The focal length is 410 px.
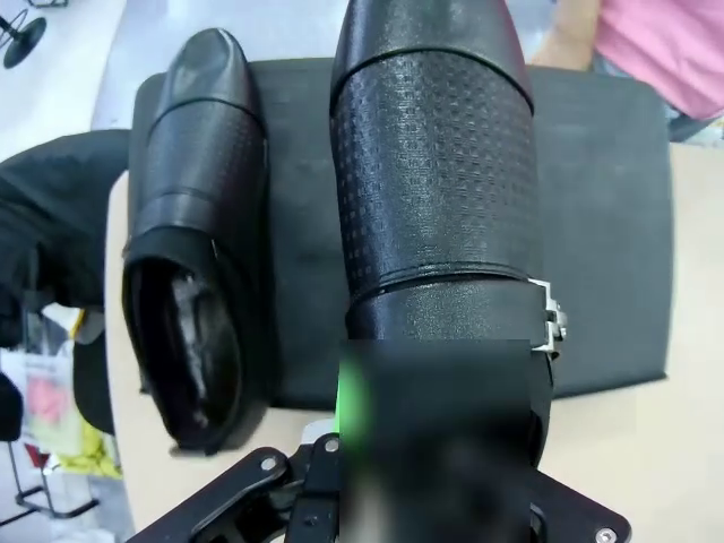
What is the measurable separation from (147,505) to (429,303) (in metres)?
0.413

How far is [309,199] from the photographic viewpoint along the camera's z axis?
26.8 centimetres

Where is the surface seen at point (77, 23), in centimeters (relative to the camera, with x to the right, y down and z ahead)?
(-152.8, -136.6, 150.3)

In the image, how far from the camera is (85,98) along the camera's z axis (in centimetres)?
142.4

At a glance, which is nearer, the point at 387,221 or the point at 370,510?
the point at 370,510

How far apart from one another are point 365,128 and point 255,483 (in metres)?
0.103

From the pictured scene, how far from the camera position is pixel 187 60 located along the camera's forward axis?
23.8cm

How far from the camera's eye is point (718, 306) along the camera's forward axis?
0.348 metres

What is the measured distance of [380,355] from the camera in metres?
0.105

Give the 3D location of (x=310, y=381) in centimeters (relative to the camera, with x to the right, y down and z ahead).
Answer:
(-3.7, 7.3, 28.5)

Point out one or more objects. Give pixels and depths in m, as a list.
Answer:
- stand (600, 226): 0.271 m
- black slip-on shoe (430, 170): 0.108 m

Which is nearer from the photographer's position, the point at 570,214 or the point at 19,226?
the point at 570,214

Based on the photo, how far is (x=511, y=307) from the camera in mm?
103

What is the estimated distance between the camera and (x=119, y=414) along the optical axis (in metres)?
0.356

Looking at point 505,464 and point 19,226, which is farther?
point 19,226

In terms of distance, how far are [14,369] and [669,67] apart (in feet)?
6.306

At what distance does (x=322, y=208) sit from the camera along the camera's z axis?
0.882 ft

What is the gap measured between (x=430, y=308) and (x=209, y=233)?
0.434 feet
